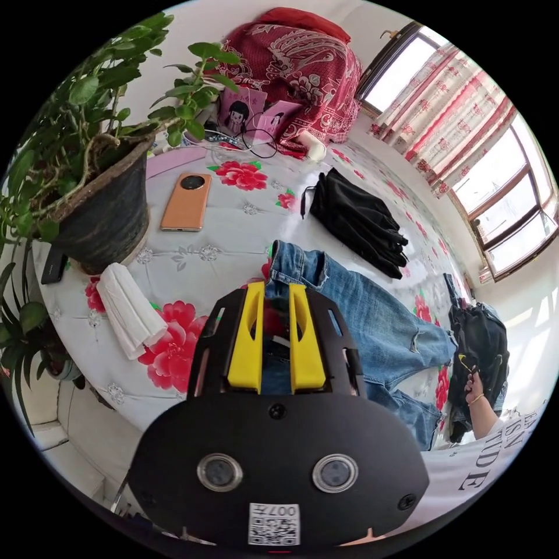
For the spot at (271, 137) and the spot at (191, 315), whose distance to the camera is larger?
The spot at (271, 137).
For the spot at (314, 162) and the spot at (183, 324), whose distance to the camera is larger?
The spot at (314, 162).
For the spot at (221, 423) and the spot at (265, 250), whose distance to the camera is larger?
The spot at (265, 250).
Find the distance between the spot at (363, 197) and the camera. [m]
0.539m.
If I drew a straight line from the spot at (191, 315) to the spot at (271, 137), how long would it be, in m?
0.809m.
